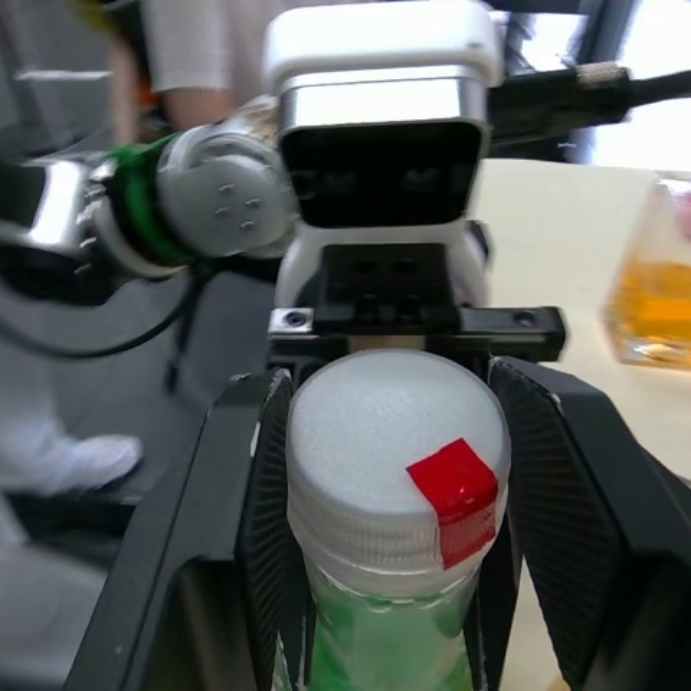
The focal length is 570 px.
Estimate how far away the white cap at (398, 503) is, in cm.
9.3
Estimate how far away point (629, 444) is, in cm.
6.8
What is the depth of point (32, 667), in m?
0.345
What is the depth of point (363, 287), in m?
0.137
